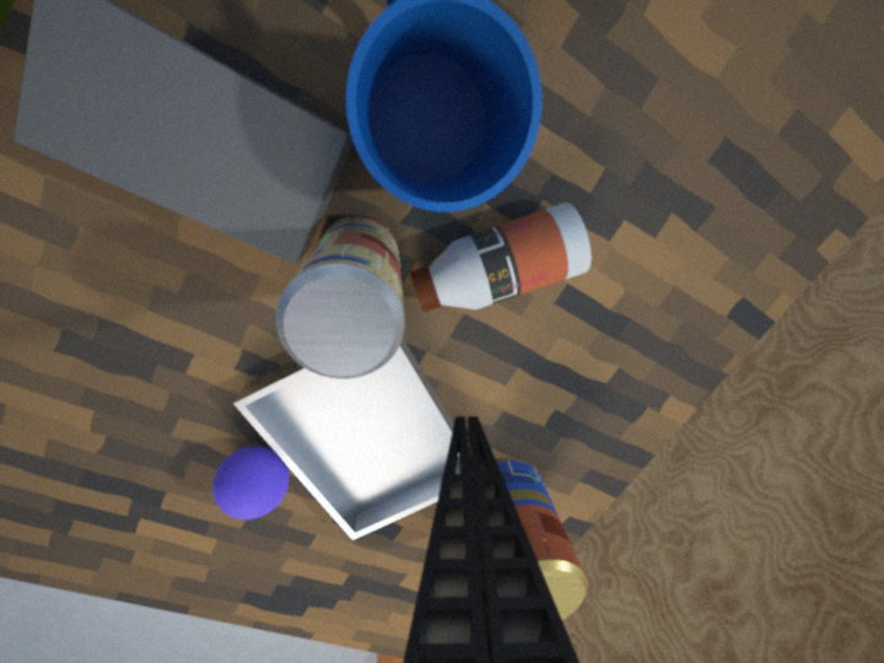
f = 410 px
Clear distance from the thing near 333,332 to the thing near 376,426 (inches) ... 1 in
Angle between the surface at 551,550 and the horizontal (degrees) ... 90°
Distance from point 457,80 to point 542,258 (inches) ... 5 in
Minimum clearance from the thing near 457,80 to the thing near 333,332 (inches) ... 1 in
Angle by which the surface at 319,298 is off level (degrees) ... 0°
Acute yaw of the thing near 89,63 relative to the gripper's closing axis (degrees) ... 28°
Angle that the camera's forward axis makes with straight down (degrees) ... 25°
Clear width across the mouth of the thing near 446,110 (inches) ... 3 in
